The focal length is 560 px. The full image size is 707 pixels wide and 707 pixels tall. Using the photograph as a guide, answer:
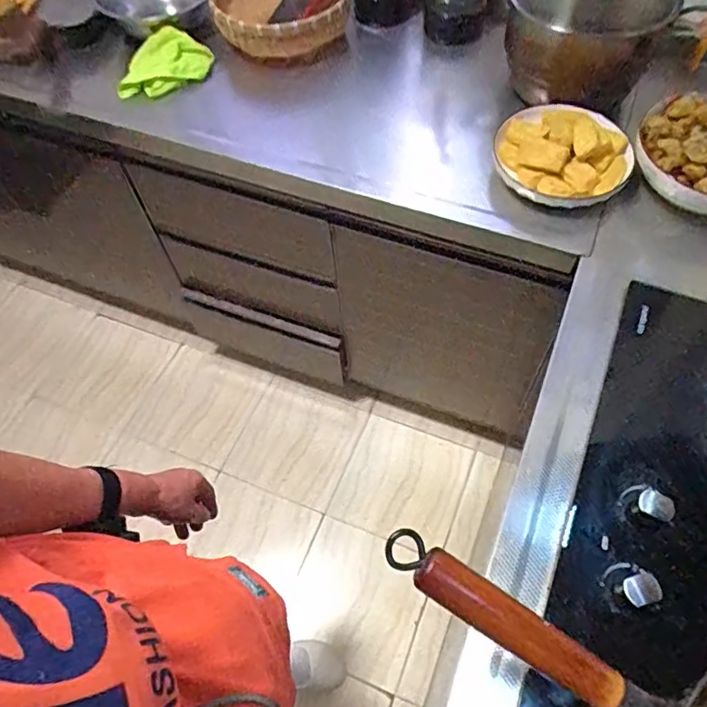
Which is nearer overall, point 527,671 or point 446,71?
point 527,671

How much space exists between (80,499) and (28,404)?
135.0 centimetres

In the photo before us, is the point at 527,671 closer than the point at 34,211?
Yes

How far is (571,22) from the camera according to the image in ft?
2.693

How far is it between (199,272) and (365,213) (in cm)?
65.1

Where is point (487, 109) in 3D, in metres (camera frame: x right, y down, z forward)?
(0.251, -0.456, 1.060)

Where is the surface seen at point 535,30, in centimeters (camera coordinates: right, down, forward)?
(27.4, -48.4, 85.0)

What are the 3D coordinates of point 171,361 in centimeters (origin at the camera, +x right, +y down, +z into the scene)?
(-51.9, 2.4, 163.2)

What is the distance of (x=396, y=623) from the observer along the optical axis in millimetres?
1242

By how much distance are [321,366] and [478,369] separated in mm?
404

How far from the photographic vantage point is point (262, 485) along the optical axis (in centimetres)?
143.4

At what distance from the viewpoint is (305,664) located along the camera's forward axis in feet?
4.004

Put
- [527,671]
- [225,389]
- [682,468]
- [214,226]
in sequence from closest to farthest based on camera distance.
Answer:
1. [527,671]
2. [682,468]
3. [214,226]
4. [225,389]

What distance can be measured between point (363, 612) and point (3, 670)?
116.2 centimetres

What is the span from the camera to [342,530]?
4.492ft

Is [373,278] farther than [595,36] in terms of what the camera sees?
Yes

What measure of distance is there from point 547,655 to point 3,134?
1.476m

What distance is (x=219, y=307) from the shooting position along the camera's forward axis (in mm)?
1313

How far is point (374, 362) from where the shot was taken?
1.367 m

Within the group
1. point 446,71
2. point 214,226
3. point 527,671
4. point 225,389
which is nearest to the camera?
point 527,671

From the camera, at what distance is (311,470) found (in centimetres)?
143.2

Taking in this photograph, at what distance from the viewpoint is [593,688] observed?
0.361 meters

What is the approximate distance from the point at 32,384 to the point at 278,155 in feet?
3.458
